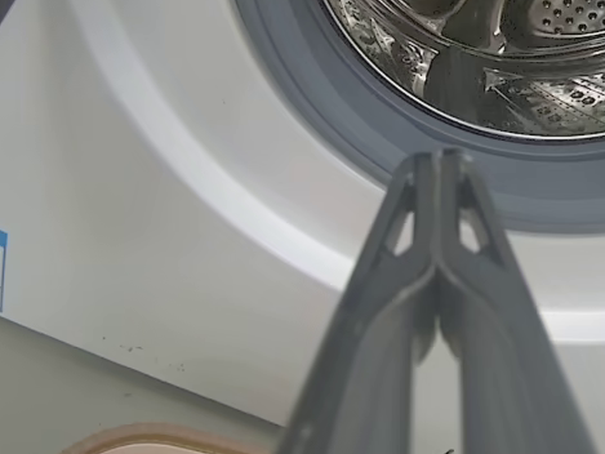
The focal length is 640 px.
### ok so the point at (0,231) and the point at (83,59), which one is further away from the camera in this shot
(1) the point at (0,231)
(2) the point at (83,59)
1

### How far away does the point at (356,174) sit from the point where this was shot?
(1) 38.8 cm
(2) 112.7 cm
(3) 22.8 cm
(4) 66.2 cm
1

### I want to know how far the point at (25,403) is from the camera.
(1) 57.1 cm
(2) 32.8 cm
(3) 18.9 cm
1

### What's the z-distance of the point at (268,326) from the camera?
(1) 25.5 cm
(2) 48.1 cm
2

